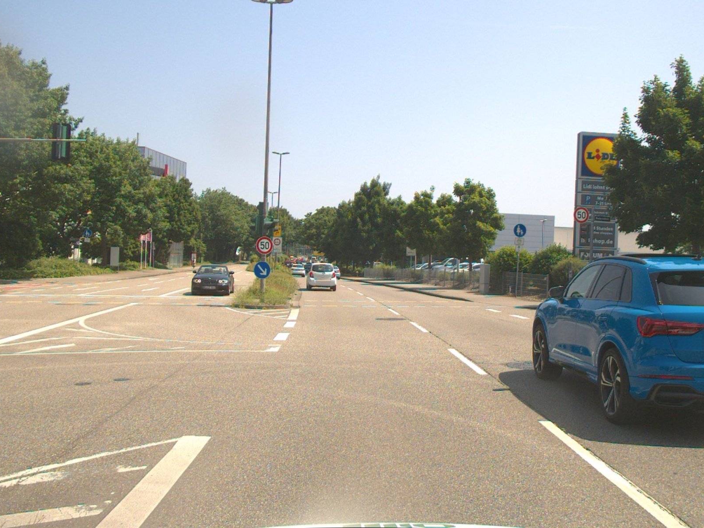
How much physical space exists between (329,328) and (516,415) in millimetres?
9539

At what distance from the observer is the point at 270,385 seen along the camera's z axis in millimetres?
8762

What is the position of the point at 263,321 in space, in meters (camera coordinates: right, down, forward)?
(-2.29, 1.42, 18.36)

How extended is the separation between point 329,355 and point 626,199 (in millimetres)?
17740

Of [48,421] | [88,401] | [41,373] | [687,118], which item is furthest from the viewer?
[687,118]

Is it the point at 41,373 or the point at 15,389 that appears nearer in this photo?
the point at 15,389

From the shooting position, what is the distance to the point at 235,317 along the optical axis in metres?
19.7

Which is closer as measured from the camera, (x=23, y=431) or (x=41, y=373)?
(x=23, y=431)

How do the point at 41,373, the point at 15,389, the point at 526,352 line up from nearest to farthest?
the point at 15,389, the point at 41,373, the point at 526,352

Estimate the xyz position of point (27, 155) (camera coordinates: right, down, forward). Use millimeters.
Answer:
(-20946, -6651, 46069)

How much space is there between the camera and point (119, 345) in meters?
12.9

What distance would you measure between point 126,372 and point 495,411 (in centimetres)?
516

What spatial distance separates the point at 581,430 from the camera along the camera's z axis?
6444 mm

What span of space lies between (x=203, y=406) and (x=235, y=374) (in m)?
2.06

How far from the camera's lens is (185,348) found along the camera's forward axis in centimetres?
1238

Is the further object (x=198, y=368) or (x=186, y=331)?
(x=186, y=331)

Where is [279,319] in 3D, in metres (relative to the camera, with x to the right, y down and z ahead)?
(-1.94, 1.42, 19.10)

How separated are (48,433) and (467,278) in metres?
41.3

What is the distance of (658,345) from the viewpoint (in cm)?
611

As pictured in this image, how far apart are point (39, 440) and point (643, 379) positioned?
17.2 feet

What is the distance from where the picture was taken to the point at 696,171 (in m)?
24.8

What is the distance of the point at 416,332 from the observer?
15.5 m

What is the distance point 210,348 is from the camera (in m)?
12.5
